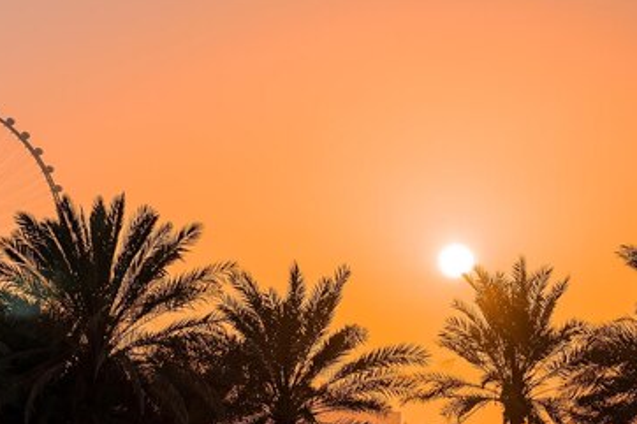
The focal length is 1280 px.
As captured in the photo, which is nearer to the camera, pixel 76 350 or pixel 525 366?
pixel 76 350

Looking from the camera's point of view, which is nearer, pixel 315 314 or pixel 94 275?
pixel 94 275

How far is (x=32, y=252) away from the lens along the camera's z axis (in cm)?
3140

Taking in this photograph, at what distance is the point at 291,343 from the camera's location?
1426 inches

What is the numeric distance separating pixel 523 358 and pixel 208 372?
9485mm

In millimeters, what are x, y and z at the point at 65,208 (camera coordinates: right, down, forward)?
(-6368, -92, 31874)

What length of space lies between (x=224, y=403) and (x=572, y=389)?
9.70 metres

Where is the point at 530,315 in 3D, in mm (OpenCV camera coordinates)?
(6092, 2998, 37182)

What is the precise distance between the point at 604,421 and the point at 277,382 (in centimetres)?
901

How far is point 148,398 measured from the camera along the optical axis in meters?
33.2

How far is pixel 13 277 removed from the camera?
31124 mm

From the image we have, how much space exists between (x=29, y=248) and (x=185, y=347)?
462cm

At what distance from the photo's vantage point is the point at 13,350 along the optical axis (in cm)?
3240

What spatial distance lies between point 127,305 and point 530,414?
41.3 ft

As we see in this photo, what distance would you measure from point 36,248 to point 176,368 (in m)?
4.60

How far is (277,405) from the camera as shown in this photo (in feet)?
119

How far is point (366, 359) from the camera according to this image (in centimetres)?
3718

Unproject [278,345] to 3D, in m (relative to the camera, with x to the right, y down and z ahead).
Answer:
(-1.12, 3.80, 36.14)

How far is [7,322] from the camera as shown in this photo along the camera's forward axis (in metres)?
32.0

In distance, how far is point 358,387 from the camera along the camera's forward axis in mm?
37106
